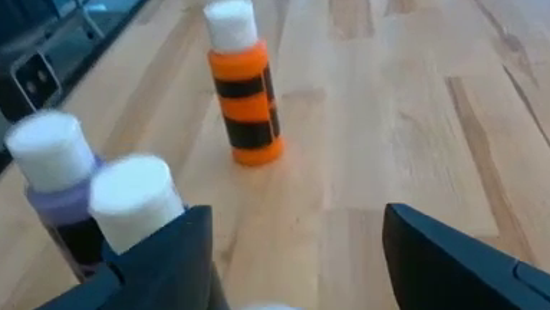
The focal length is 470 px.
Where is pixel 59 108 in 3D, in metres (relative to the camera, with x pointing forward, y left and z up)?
(0.398, 0.186, 0.040)

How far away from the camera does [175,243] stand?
0.083m

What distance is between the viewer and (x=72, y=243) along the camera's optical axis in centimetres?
19.0

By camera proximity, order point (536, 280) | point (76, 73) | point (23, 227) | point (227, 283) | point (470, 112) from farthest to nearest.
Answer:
point (76, 73) → point (470, 112) → point (23, 227) → point (227, 283) → point (536, 280)

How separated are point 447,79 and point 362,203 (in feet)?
0.471

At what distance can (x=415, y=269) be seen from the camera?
9.2 cm

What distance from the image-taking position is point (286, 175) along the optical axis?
28.7 centimetres

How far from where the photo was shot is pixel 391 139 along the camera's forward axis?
0.980ft

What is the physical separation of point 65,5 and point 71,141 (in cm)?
349.1

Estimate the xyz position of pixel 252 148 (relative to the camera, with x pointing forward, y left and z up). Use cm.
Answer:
(29.0, 1.4, 0.4)

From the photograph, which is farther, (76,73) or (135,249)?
(76,73)

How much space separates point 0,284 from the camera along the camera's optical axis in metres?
0.248

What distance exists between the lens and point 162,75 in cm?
42.0

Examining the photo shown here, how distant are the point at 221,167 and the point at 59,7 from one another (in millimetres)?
3399

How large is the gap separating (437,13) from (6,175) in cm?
39.2

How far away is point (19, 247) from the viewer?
26.9 centimetres

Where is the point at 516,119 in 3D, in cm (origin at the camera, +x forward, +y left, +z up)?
(29.6, -15.2, 2.2)

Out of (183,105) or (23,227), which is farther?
(183,105)

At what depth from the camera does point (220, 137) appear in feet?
1.082

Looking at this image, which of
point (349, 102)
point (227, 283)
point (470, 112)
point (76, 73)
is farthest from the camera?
point (76, 73)

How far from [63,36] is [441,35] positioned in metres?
2.924

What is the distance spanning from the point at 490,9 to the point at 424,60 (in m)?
0.113

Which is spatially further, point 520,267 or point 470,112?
point 470,112
